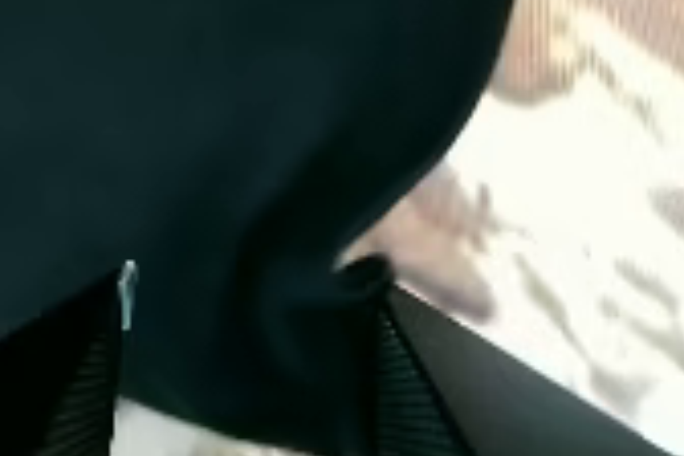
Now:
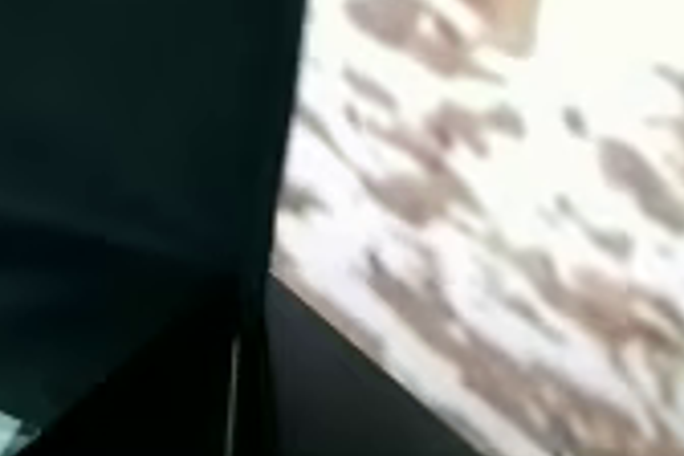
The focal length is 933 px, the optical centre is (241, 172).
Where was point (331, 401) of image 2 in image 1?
on the gripper
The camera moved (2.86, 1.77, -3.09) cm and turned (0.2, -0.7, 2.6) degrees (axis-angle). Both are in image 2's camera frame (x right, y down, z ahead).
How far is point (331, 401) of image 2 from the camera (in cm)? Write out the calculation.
In image 1: it moves with the camera, so can't triangulate
Depth by eye ≈ 14.0 cm
